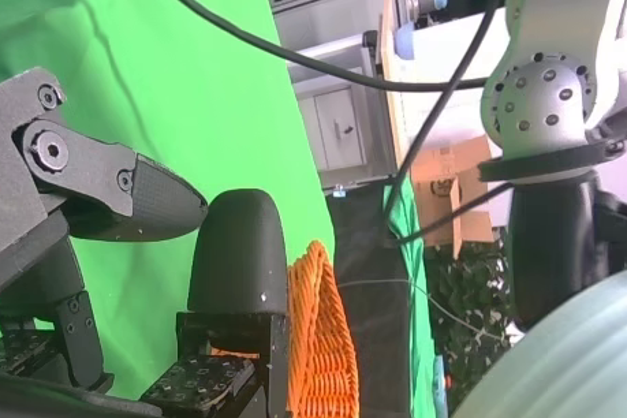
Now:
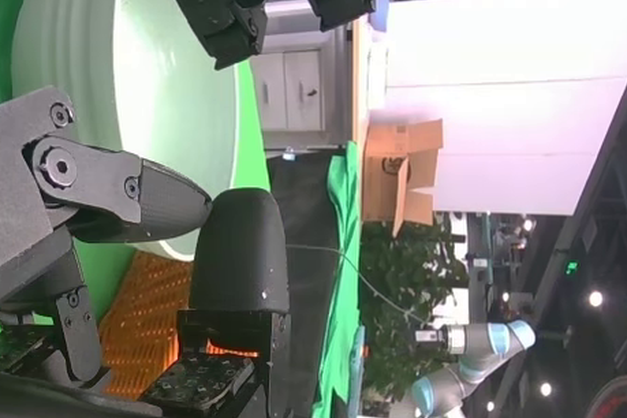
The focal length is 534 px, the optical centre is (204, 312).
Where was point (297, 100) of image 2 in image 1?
[334, 139]
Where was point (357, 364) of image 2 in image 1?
[441, 396]
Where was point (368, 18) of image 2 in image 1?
[394, 49]
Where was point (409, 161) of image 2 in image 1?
[458, 181]
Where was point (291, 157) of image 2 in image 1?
[342, 194]
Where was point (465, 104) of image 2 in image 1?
hidden
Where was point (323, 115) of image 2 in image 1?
[362, 149]
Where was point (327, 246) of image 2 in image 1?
[395, 277]
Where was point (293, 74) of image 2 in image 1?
[326, 115]
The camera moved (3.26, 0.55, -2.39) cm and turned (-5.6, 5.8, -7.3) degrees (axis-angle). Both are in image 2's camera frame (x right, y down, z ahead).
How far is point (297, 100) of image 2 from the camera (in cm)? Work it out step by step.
In image 1: (334, 139)
Lens distortion: small
With the camera's turn undone = (334, 139) rotated by (5.6, -5.8, 7.3) degrees = (306, 99)
Disparity in x = 306 - 297 = 9 px, too small to triangulate
Depth ≈ 207.8 cm
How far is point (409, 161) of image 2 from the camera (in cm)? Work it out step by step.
In image 1: (458, 181)
Lens distortion: small
With the camera's turn undone = (458, 181) rotated by (5.6, -5.8, 7.3) degrees = (417, 161)
Disparity in x = 417 - 409 = 8 px, too small to triangulate
Depth ≈ 217.3 cm
